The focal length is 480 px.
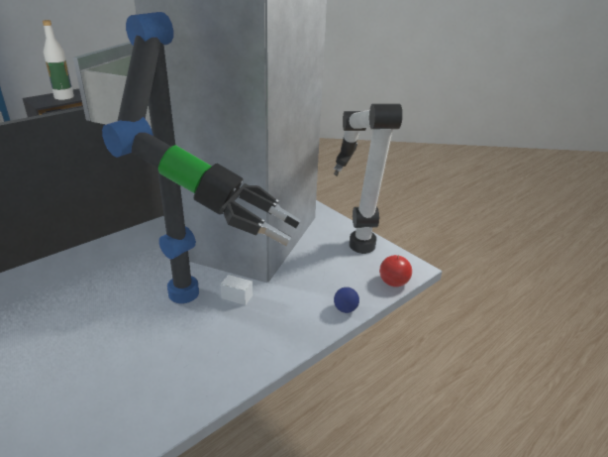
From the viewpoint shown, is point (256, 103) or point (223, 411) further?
point (256, 103)

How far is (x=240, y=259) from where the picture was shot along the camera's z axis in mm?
1138

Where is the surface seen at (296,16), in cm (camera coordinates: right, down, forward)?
(-1.5, -41.9, 95.4)

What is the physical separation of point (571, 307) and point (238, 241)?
5.506ft

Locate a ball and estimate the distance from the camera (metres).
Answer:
(347,299), 1.031 metres

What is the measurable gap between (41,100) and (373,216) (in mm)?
1565

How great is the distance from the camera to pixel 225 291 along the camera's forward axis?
3.528 ft

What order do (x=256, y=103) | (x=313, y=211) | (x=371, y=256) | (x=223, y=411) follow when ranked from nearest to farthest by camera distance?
(x=223, y=411)
(x=256, y=103)
(x=371, y=256)
(x=313, y=211)

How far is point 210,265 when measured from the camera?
1.184 m

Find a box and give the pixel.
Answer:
(237,289)

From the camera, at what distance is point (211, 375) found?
2.978ft

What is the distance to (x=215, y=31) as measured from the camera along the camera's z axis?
0.878 meters

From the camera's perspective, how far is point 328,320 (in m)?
1.043

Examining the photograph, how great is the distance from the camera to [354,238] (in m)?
1.255

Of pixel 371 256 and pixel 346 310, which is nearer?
pixel 346 310

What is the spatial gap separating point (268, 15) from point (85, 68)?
480mm

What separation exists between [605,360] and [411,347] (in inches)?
29.02

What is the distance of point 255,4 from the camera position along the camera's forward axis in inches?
32.55

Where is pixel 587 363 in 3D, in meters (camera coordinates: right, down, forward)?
(1.075, 0.510, 1.839)
